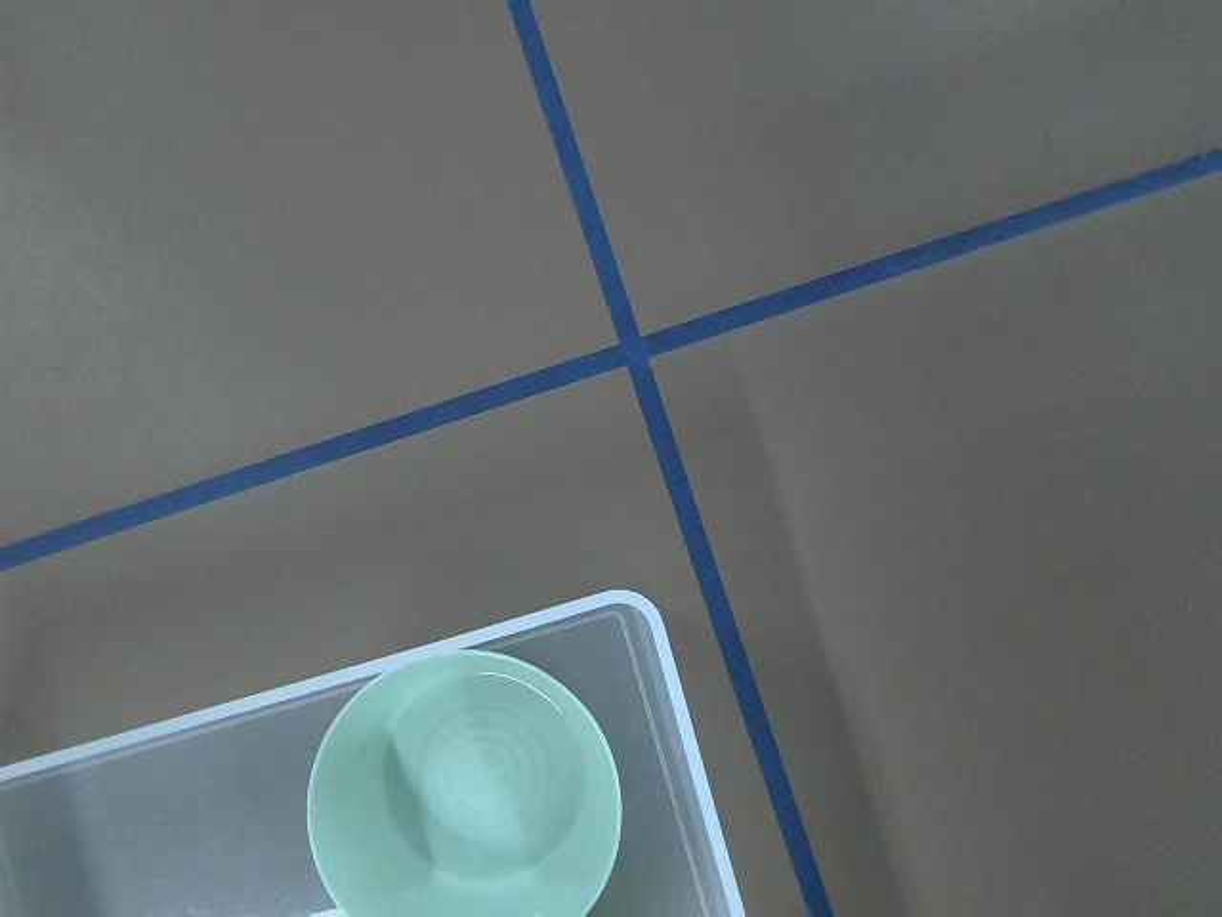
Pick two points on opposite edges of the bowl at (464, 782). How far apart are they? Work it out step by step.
Physical span ≈ 12.6 cm
Edge pixels: (310, 783), (619, 783)
Span in pixels = 619 − 310 = 309 px
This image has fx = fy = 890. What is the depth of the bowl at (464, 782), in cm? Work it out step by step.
Distance = focal length × physical span / span in pixels = 890 × 12.6 / 309 = 36.3 cm
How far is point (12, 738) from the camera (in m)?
0.387
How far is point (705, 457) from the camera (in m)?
0.390
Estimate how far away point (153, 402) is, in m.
0.396
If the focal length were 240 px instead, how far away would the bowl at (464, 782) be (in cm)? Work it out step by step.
Distance = focal length × physical span / span in pixels = 240 × 12.6 / 309 = 9.8 cm
